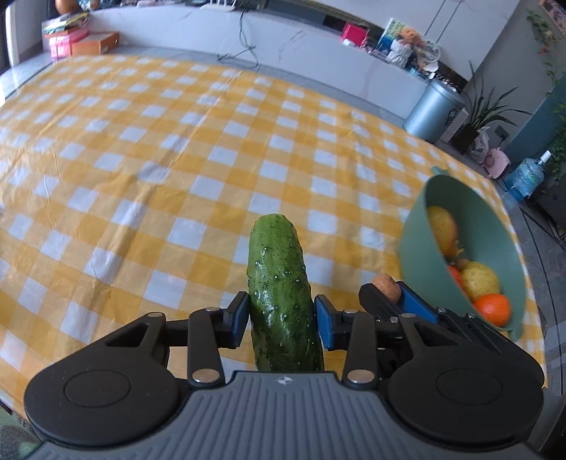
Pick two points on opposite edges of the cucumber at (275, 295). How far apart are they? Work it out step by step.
True size: about 3.2 cm
Edges: (251, 299), (310, 290)
Apparent size = sqrt((310 - 251)^2 + (299 - 290)^2) = 60 px
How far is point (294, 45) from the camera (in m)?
1.267
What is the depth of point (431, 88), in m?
1.197
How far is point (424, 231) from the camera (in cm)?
21.3
